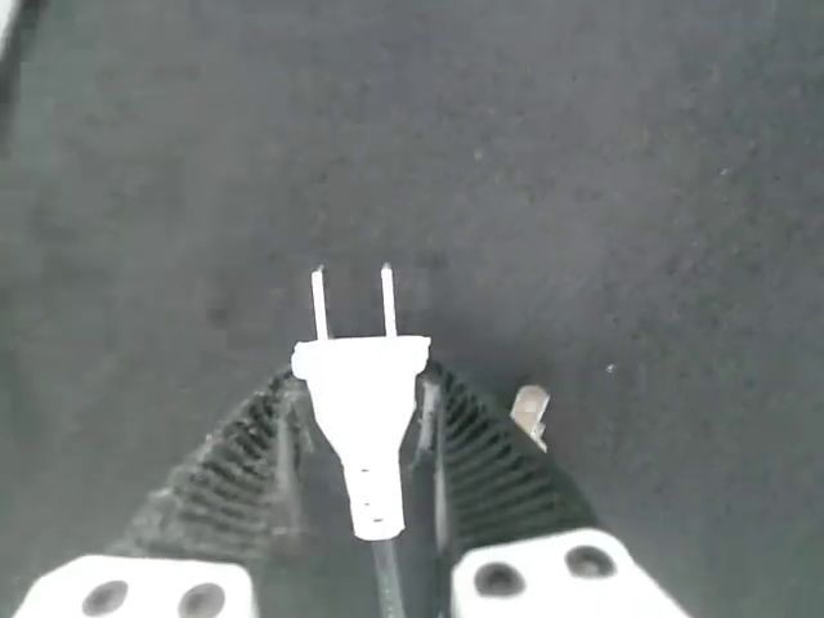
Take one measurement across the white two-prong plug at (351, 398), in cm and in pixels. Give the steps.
Actual size ~ 2.1 cm
Opposite edges: (308, 392), (415, 408)
Apparent size = sqrt((415 - 308)**2 + (408 - 392)**2) = 108 px
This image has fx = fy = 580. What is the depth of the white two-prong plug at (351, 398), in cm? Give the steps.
Distance from the camera = focal length * actual size / apparent size = 580 * 2.1 / 108 = 11.3 cm
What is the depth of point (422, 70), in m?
0.120
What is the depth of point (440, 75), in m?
0.120
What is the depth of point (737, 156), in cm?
13.1
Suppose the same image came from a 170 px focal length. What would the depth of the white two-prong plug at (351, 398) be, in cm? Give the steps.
Distance from the camera = focal length * actual size / apparent size = 170 * 2.1 / 108 = 3.3 cm
